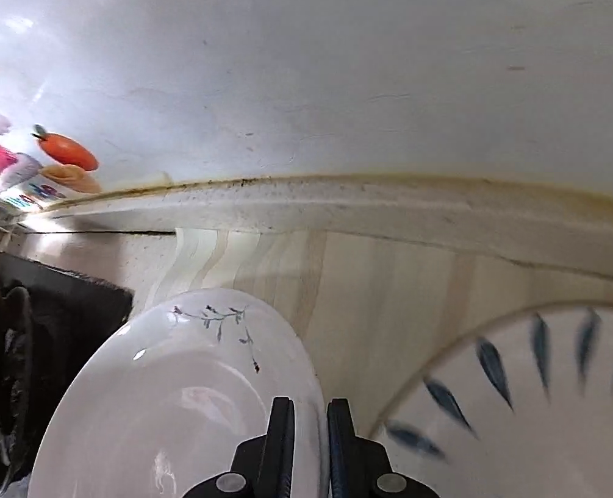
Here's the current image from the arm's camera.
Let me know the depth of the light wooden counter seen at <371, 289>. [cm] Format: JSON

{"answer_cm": 18.0}

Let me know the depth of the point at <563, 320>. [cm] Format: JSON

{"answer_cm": 13.0}

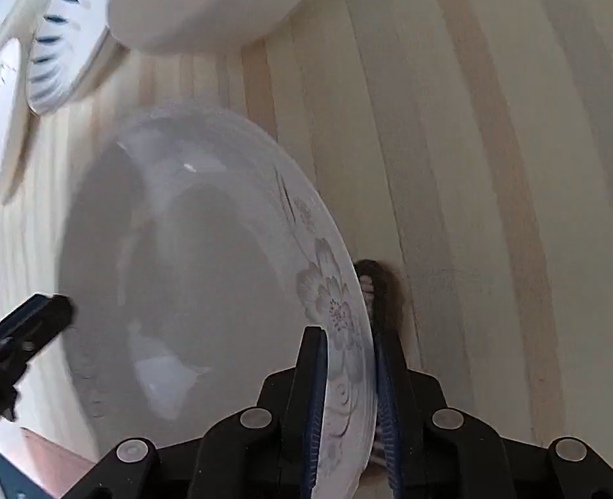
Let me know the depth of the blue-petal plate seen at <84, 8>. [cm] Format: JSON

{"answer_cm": 26.3}

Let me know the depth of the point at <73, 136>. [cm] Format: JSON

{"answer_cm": 25.3}

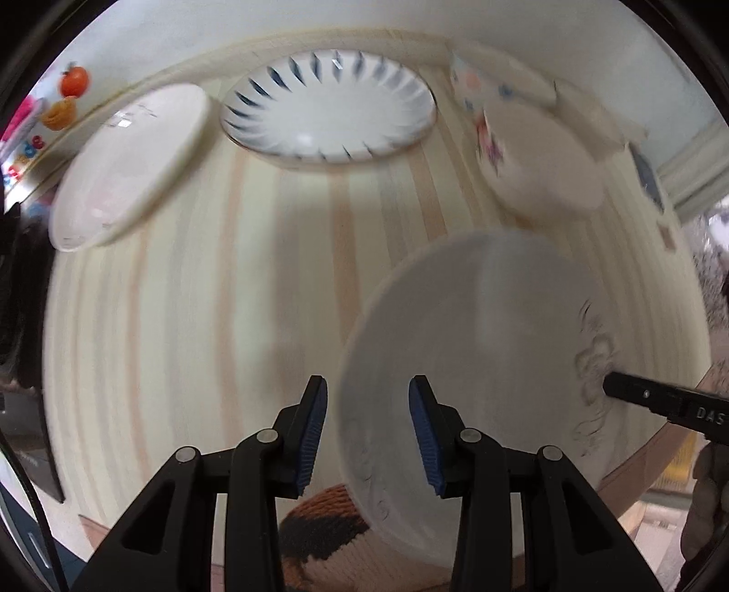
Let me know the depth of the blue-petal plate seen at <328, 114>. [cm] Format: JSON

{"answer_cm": 18.5}

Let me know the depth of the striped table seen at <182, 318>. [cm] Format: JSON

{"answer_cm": 13.7}

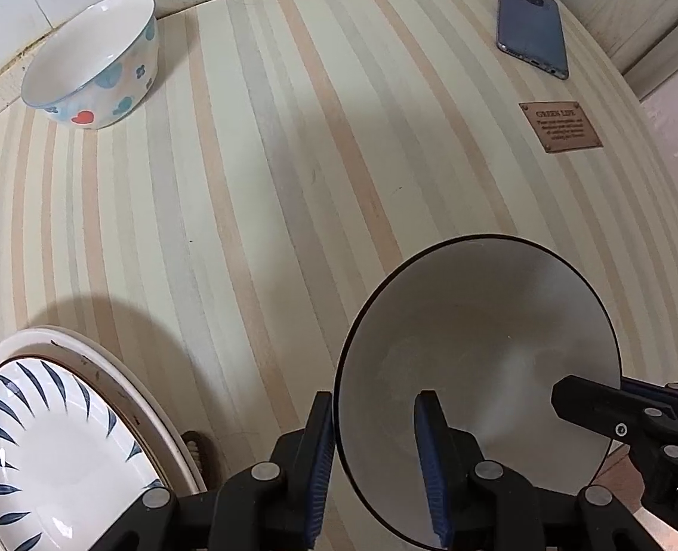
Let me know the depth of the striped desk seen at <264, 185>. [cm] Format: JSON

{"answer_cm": 21.3}

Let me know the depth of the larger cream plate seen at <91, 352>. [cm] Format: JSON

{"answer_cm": 15.0}

